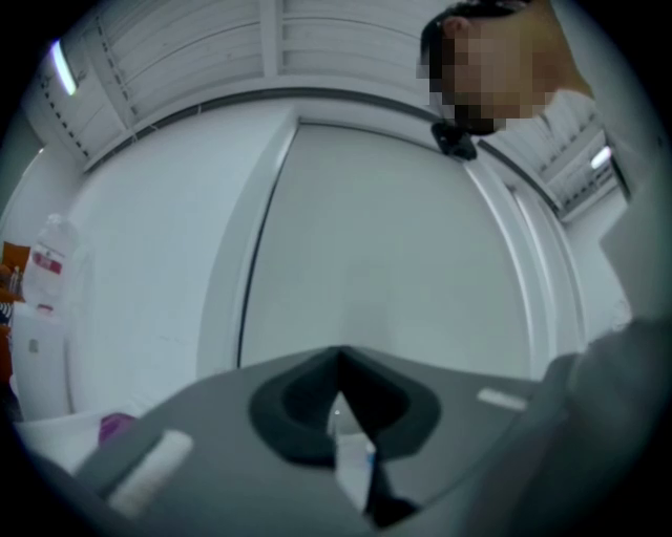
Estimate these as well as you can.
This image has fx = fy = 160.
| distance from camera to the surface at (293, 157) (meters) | 0.779 |
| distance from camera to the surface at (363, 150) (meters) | 0.892 |
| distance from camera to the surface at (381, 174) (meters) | 0.812 |
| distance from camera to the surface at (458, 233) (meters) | 0.738 |
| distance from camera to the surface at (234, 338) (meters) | 0.432 |
